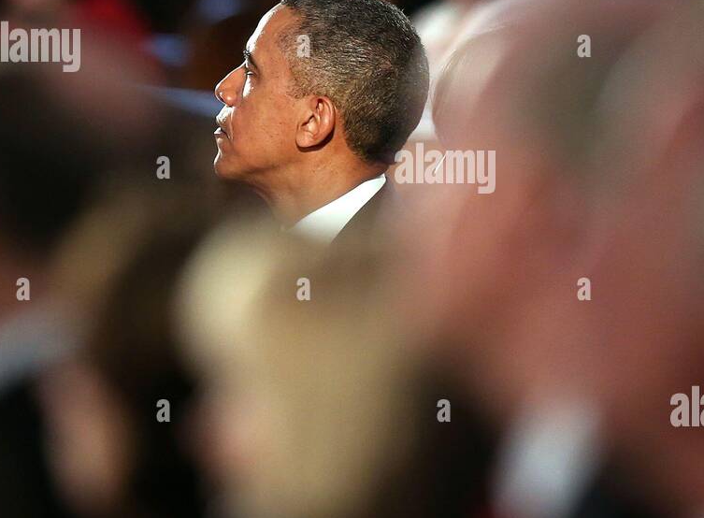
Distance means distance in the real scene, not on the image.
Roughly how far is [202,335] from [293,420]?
9.4 inches

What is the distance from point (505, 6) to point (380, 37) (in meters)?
0.67

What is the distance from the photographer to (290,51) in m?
2.34

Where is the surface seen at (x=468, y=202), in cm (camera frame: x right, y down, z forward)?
(21, -10, 292)

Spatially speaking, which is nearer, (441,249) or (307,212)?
(307,212)

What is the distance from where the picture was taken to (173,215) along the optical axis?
310 centimetres

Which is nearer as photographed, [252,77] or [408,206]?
[252,77]

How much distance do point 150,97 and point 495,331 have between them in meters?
0.81

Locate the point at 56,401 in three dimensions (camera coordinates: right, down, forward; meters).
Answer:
(-0.54, 0.26, 3.08)

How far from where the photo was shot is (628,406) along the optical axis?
295 cm

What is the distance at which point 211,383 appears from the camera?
9.95 feet

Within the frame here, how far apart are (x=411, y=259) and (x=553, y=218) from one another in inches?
11.3

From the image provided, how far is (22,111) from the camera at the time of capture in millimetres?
3190

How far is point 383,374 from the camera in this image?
2.95m

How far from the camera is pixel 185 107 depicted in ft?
10.1

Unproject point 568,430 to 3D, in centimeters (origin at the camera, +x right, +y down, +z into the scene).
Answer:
(38, 30, 287)

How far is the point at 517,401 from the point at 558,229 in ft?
1.02

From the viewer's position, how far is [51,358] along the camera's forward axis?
3.09 meters

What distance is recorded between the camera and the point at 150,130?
3104mm

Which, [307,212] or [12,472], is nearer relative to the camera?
[307,212]

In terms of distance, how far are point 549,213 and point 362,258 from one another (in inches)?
16.3
